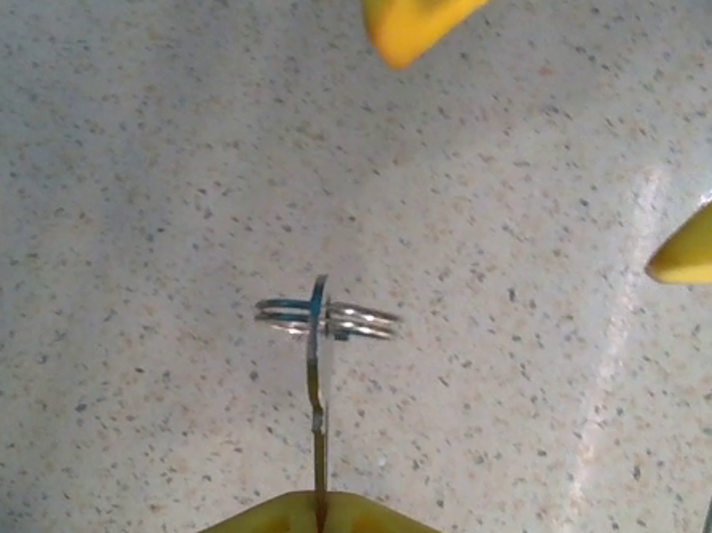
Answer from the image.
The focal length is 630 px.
Operator: which of the spot at column 645, row 53 and the spot at column 329, row 503 does the camera see from farther away
Robot: the spot at column 645, row 53
Operator: I'd like the distance from the camera to the spot at column 546, row 155.
Robot: 27.1 centimetres
Operator: What distance separates the spot at column 337, row 300 from the camera?
Robot: 26.0 centimetres
Operator: Tell me the distance from the viewpoint to the spot at column 115, row 436.
Robot: 25.2 centimetres
Operator: Work out how far the spot at column 660, row 153 is from the camera's viewpoint.
Robot: 27.2 centimetres
Operator: Let me know whether the spot at column 336, row 200 is farther from the camera than 10 centimetres. True or false?
Robot: true
